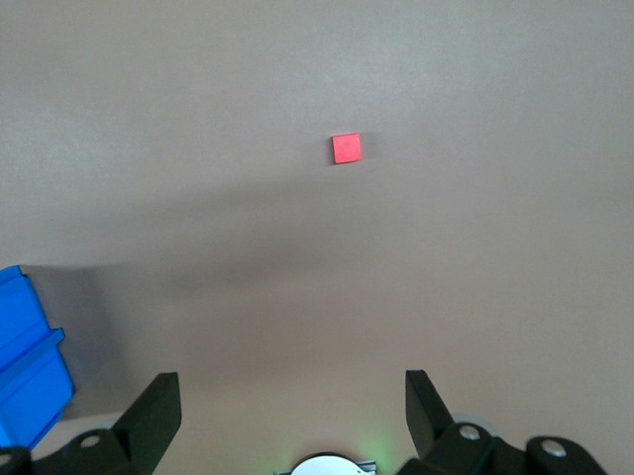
sensor-to-red cube distance: 20.0in
width of the red cube in scene: 1.5in
3D dist the blue bin at pixel (x=25, y=366) to the red cube at pixel (x=347, y=147): 21.7in
